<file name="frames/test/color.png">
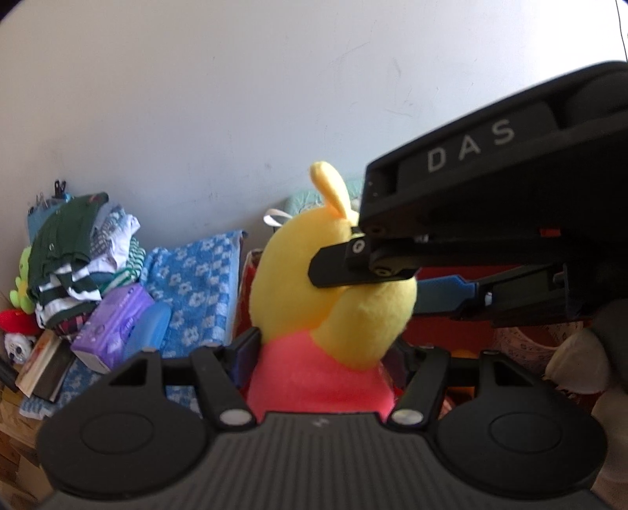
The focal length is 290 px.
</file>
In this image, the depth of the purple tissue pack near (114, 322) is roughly three hundred forty-nine millimetres.
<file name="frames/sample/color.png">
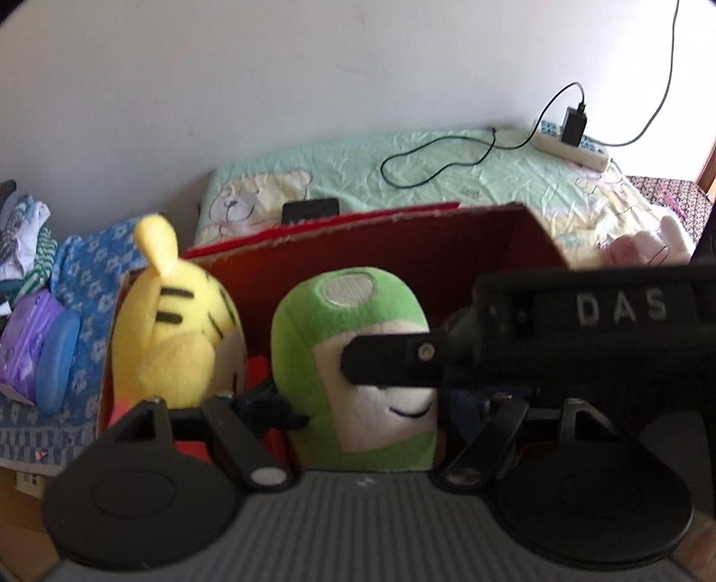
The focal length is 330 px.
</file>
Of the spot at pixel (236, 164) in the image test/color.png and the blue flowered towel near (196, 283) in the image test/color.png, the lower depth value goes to the blue flowered towel near (196, 283) in the image test/color.png.
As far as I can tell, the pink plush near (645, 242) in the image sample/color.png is two hundred seventy-five millimetres from the camera.
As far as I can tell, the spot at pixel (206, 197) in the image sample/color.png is four hundred fifty millimetres from the camera.
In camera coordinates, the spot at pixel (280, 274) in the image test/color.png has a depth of one hundred twenty-seven millimetres.
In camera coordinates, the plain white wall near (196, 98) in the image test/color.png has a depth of four hundred sixty-five millimetres.
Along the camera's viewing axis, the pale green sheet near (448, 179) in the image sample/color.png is four hundred fifty-two millimetres out.
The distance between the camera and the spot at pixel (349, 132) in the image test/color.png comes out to five hundred thirty-five millimetres.
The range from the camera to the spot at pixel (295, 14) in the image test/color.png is three hundred eighty-one millimetres.
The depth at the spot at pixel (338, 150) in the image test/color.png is five hundred fifty-eight millimetres.
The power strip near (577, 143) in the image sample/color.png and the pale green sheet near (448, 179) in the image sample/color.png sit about two hundred eighty-eight millimetres from each other.
